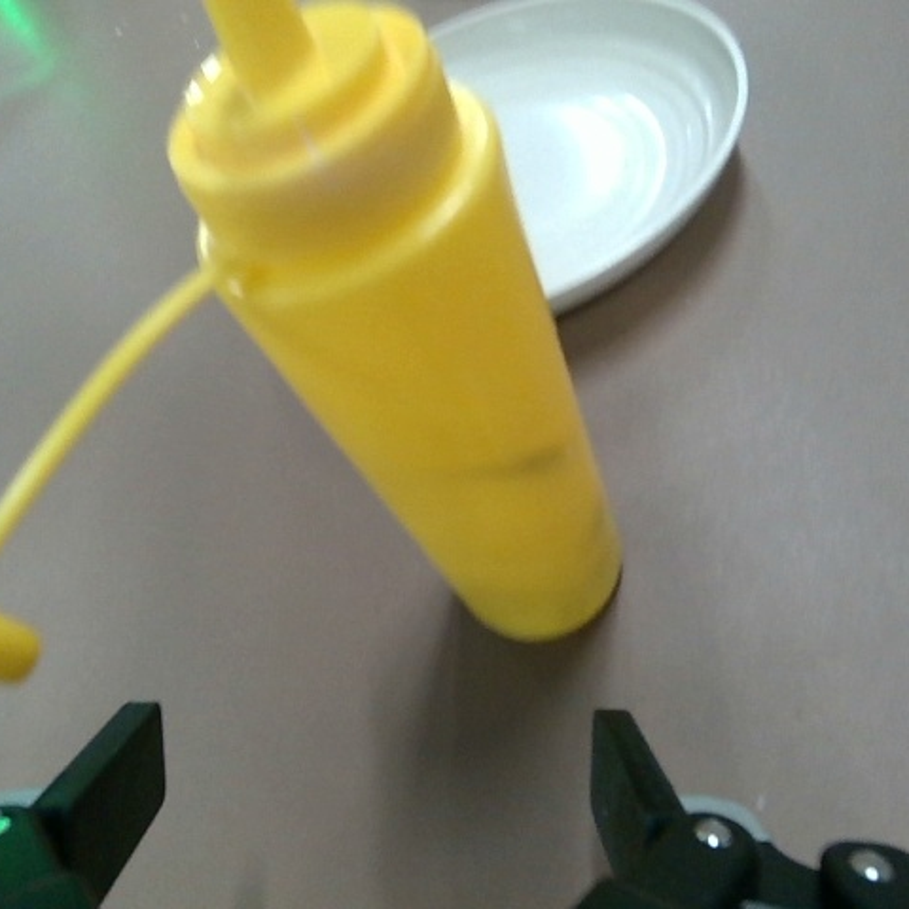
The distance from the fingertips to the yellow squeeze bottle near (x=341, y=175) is 5 inches.
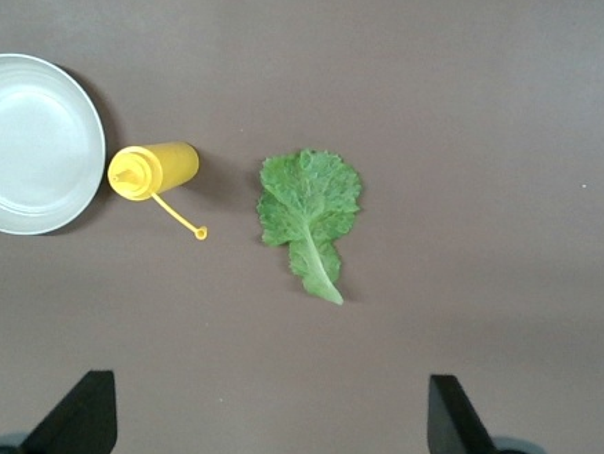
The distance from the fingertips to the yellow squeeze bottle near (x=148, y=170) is 13 inches.
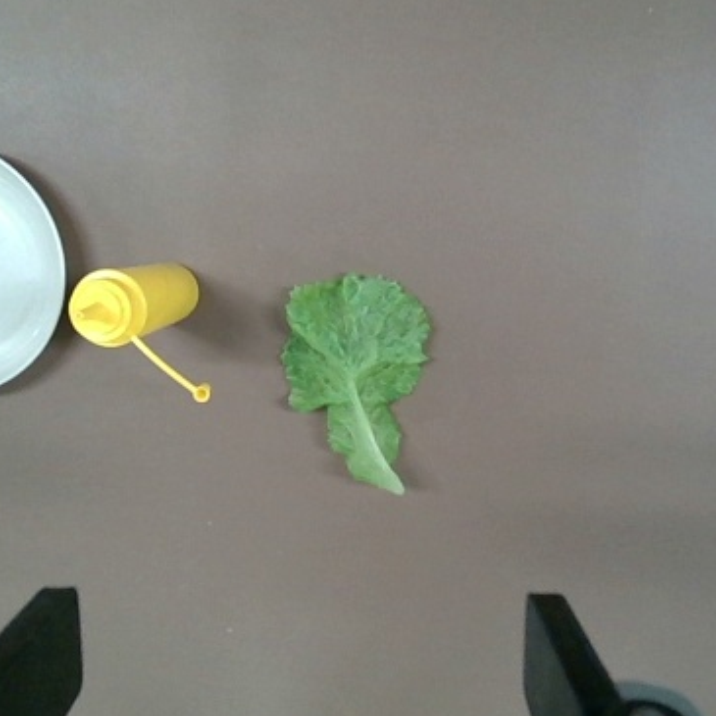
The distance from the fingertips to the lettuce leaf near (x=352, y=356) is 17 inches.
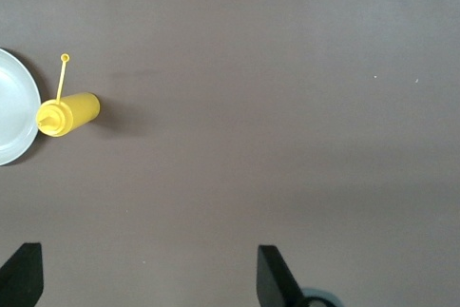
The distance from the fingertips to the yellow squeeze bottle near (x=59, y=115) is 13 inches.
